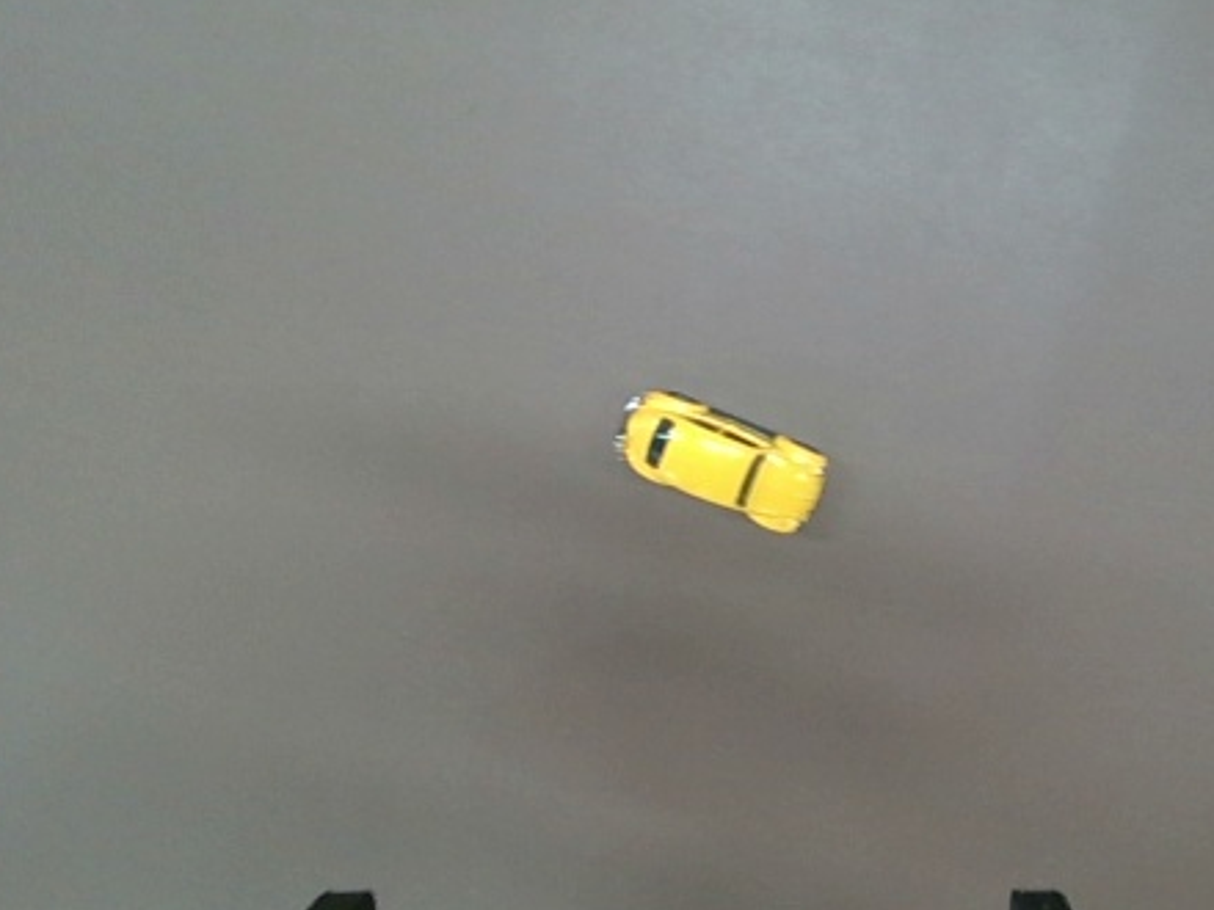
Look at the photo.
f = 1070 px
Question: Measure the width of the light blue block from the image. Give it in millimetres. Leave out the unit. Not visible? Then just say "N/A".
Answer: N/A

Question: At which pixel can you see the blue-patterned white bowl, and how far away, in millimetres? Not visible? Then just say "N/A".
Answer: N/A

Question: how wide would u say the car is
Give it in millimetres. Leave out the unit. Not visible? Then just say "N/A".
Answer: 45

